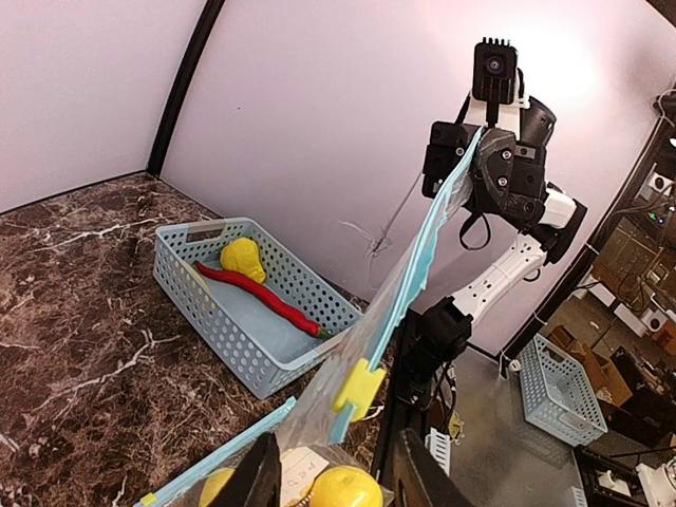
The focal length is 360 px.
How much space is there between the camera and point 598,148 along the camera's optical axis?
588 millimetres

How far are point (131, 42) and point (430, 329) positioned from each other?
77.6 centimetres

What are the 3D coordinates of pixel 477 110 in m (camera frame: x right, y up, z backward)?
(0.125, 0.121, -0.271)

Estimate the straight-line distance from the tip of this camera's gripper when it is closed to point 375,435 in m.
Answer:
0.432

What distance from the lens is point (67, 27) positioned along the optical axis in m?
0.403

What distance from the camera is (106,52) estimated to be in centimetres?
51.8

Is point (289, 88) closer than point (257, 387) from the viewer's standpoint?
No

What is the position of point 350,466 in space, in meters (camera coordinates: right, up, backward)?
(0.022, -0.214, -0.324)

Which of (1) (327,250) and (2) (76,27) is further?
(1) (327,250)

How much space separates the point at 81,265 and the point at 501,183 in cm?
55.4

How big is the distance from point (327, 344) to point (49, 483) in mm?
367

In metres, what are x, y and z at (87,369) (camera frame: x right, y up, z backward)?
(-0.282, -0.133, -0.343)

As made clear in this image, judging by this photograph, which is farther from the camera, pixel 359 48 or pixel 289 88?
pixel 289 88

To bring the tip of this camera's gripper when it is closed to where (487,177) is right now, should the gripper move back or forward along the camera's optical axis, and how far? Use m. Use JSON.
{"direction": "forward", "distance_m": 0.127}

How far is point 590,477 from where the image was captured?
1.785ft

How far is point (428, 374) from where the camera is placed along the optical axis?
594 mm

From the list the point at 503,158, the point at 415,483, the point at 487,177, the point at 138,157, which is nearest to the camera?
the point at 415,483

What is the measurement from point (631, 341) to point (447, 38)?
4.547 metres

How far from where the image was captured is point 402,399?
1.787 ft

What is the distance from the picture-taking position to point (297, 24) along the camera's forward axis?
67.6 centimetres

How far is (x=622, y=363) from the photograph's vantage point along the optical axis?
2554 millimetres

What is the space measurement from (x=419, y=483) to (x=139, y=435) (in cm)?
36.1

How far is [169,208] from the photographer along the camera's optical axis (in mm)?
718

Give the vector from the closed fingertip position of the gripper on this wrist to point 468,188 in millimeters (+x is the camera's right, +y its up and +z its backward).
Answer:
(93, 100, -141)

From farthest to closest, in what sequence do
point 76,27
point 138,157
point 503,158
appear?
point 138,157
point 76,27
point 503,158

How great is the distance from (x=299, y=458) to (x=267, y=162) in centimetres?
64.8

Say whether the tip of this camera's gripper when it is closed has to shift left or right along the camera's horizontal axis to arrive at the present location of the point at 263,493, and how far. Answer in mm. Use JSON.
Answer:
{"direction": "left", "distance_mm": 18}
